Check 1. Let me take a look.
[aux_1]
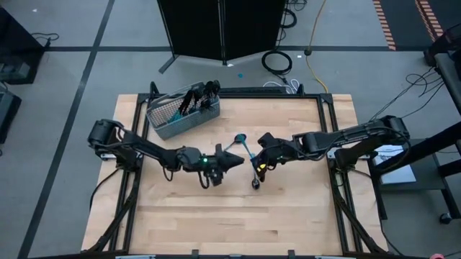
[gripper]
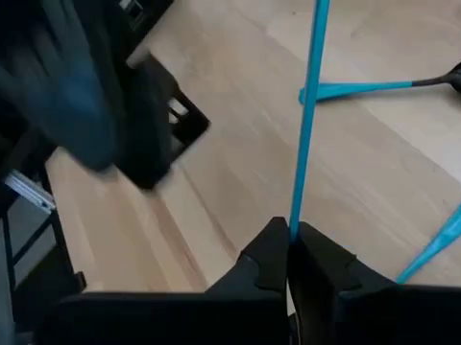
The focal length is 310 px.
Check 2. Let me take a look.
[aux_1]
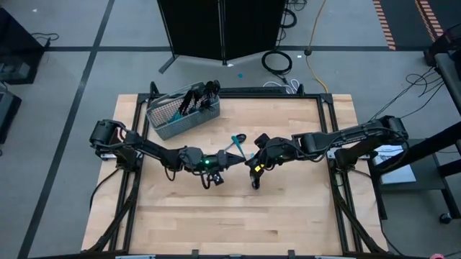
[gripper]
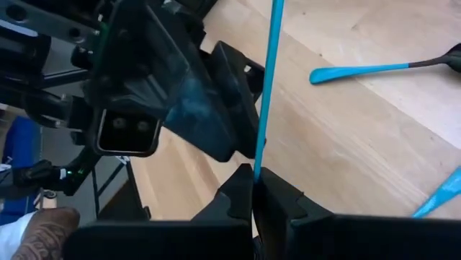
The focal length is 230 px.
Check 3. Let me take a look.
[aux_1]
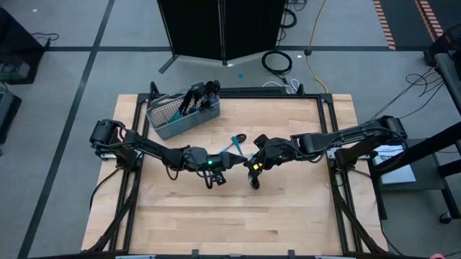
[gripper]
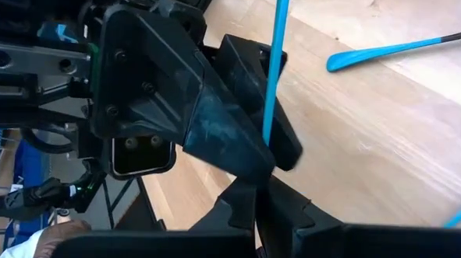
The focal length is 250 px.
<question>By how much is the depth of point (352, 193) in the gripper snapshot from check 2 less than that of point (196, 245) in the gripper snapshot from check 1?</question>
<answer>100 millimetres</answer>
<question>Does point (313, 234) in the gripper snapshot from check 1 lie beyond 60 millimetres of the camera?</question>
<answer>yes</answer>
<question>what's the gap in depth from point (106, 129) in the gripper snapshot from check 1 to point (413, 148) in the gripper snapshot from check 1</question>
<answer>155 millimetres</answer>
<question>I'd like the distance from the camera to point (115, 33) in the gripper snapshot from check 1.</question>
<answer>158 millimetres</answer>
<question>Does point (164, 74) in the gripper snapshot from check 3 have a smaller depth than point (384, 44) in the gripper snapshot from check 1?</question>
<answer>yes</answer>
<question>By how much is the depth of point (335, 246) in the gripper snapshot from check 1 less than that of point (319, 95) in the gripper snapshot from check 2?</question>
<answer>226 millimetres</answer>
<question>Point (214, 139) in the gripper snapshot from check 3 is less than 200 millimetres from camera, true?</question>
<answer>yes</answer>
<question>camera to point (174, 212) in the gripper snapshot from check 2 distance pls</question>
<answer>408 millimetres</answer>
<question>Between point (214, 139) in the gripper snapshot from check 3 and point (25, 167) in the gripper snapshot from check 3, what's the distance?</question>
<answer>4350 millimetres</answer>
